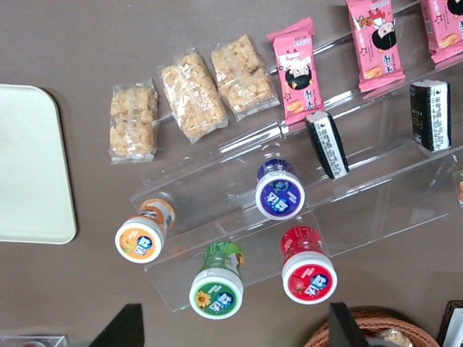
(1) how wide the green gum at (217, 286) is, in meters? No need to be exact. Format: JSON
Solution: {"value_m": 0.05}
